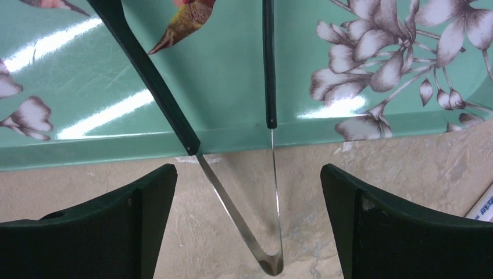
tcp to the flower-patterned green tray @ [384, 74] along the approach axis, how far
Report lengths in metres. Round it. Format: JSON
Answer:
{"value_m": 0.06}
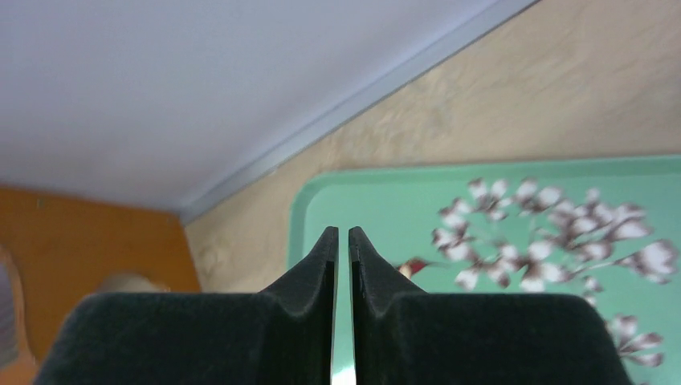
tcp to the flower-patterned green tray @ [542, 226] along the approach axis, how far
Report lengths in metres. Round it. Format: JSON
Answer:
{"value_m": 0.08}
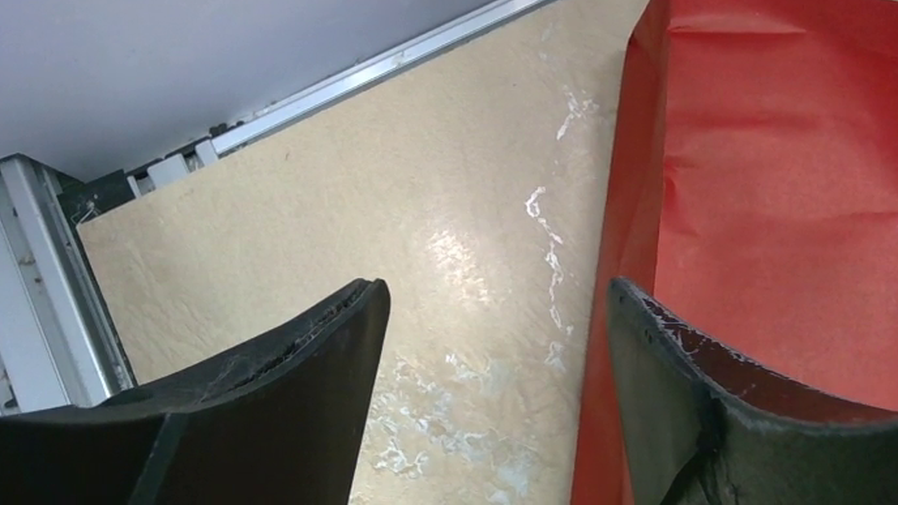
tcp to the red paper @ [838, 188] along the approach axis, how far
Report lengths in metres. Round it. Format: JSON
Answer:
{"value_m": 0.07}
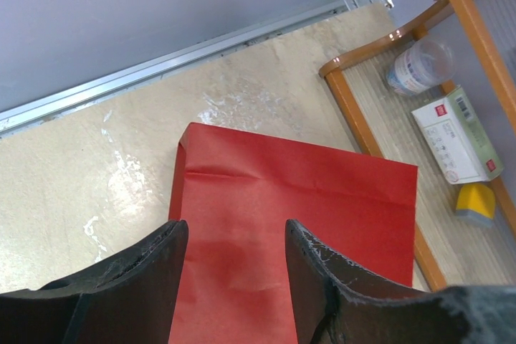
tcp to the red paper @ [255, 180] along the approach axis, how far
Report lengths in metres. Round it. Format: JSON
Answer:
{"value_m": 0.08}
